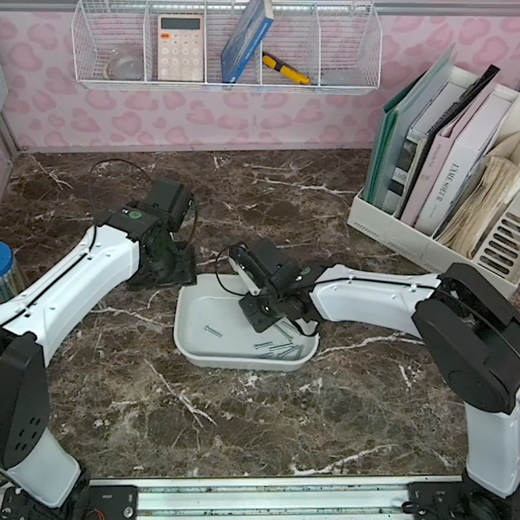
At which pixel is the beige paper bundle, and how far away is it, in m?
(505, 172), 0.882 m
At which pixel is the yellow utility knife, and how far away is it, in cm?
(269, 61), 100.5 cm
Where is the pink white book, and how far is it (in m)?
(468, 134), 0.887 m
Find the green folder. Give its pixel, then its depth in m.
(398, 116), 0.847 m
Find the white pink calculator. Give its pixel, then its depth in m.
(180, 37), 0.971 m
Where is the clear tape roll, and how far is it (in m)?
(121, 68), 0.956 m
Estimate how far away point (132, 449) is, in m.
0.811
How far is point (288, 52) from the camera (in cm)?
106.3
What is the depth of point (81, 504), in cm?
66.6
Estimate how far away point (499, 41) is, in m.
1.061
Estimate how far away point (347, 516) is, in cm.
75.2
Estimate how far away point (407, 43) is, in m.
1.064
